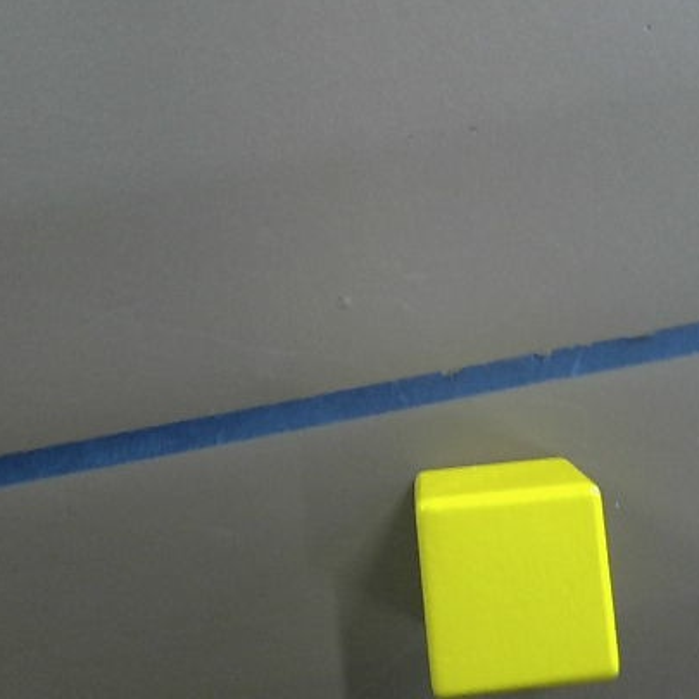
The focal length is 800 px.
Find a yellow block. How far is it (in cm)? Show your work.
Location: (516, 575)
Endpoints: (422, 585), (607, 566)
Span in the image = √((607 - 422)² + (585 - 566)²) = 186 px
True span ≈ 4.8 cm
Distance = focal length × true span / span in the image = 800 × 4.8 / 186 = 20.6 cm
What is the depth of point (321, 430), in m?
0.25
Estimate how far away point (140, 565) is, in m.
0.25
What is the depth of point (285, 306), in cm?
25.7
